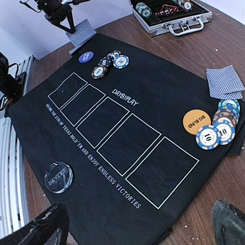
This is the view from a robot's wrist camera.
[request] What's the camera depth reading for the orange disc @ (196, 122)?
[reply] 271 mm
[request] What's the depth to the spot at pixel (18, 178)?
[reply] 335 mm
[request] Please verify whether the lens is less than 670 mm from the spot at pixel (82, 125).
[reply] yep
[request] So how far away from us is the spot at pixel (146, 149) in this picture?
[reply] 278 mm
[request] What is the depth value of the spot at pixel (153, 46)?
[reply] 418 mm
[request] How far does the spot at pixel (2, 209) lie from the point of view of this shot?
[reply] 304 mm
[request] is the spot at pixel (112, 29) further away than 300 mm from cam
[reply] yep
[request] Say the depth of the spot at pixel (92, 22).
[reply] 597 mm
